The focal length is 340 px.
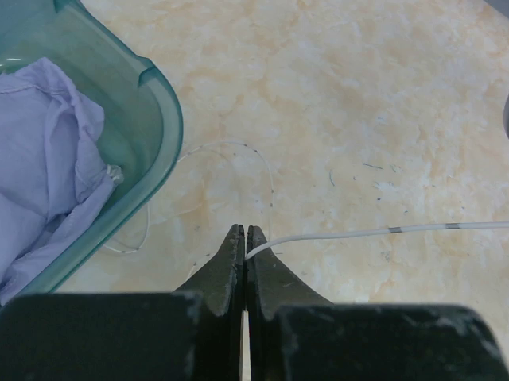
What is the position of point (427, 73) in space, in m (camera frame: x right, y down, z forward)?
(0.230, -0.156, 0.459)

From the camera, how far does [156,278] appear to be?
30.6 cm

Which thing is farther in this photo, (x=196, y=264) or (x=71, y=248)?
(x=196, y=264)

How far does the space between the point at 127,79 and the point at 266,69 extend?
177 mm

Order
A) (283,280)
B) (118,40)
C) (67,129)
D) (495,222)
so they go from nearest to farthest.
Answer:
1. (283,280)
2. (67,129)
3. (118,40)
4. (495,222)

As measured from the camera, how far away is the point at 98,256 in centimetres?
30.1

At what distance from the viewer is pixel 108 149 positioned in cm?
32.1

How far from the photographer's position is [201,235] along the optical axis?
0.327m

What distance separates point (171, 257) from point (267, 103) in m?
0.198

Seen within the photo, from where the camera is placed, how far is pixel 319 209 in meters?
0.363

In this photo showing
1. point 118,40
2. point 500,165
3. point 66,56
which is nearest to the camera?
point 118,40

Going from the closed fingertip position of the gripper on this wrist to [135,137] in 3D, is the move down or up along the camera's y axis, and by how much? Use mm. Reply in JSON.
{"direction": "up", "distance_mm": 69}

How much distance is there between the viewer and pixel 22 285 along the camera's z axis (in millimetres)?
229

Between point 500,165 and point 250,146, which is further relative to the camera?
point 500,165

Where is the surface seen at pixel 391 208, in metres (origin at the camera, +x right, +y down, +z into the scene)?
(0.151, 0.020, 0.383)

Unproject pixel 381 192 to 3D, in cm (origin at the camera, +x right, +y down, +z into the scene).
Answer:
(14.1, 0.2, 38.6)

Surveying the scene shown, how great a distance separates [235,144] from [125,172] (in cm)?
11.4

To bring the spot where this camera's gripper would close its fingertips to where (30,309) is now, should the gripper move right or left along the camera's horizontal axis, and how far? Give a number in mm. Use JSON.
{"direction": "left", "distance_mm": 19}

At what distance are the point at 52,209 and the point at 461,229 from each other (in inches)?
16.43

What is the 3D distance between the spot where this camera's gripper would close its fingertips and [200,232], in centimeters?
18.6

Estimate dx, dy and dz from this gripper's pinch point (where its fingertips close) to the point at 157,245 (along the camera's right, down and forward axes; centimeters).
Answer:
(-8.7, 3.2, 16.5)

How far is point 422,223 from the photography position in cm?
38.6

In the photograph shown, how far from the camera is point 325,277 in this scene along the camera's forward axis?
34.2cm

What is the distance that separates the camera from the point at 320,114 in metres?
0.400

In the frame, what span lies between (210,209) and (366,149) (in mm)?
196

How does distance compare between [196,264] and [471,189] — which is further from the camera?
[471,189]

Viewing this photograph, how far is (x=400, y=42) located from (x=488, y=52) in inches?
5.66
